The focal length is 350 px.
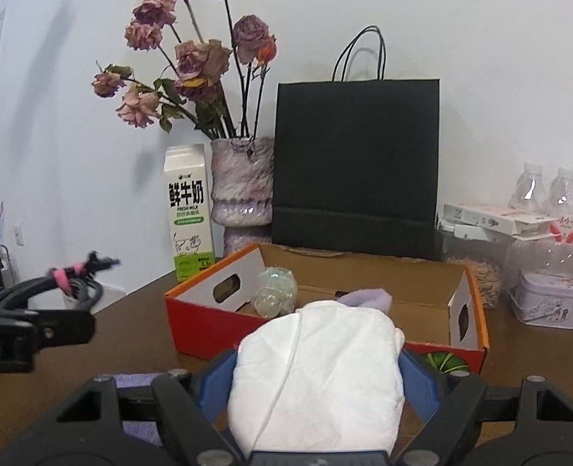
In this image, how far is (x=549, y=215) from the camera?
432 millimetres

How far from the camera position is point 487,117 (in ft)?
1.598

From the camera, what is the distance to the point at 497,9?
0.427 meters

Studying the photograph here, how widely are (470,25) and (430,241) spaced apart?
0.385 m

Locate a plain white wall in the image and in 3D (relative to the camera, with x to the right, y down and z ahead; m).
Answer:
(507, 51), at (0.354, -0.318, 0.441)

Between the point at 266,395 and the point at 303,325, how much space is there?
39 millimetres

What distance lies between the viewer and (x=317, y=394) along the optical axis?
106 millimetres

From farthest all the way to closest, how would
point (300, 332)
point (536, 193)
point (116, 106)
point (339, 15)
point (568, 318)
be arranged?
point (116, 106) > point (339, 15) > point (536, 193) > point (568, 318) > point (300, 332)

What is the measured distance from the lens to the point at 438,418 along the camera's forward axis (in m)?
0.063

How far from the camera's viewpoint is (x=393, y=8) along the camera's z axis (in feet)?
1.657

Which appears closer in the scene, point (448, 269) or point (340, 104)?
point (448, 269)

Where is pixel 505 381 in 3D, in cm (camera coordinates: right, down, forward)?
(22.9, 15.2, 29.1)

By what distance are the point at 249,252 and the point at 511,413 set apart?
18.86 inches

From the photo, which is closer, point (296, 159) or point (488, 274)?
point (488, 274)

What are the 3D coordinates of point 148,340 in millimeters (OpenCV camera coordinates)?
(-179, 132, 410)

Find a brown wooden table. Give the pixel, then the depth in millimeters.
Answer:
[554,372], 288 millimeters

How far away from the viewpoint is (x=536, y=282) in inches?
15.49

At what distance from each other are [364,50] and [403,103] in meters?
0.183

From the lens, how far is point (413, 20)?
498 millimetres
